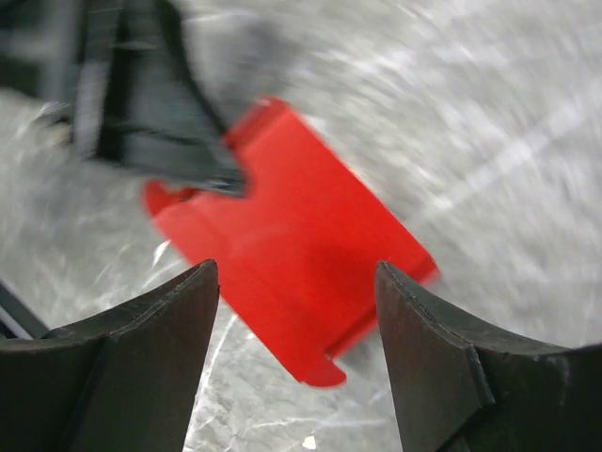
1. Distance of point (x=403, y=325) from the lens, in centimeters? Number only.
10.1
2. Point (x=440, y=157) closer than point (x=258, y=113)? (yes/no)
No
3. Camera-wise, point (x=27, y=316) or point (x=172, y=156), which is closer?
point (x=172, y=156)
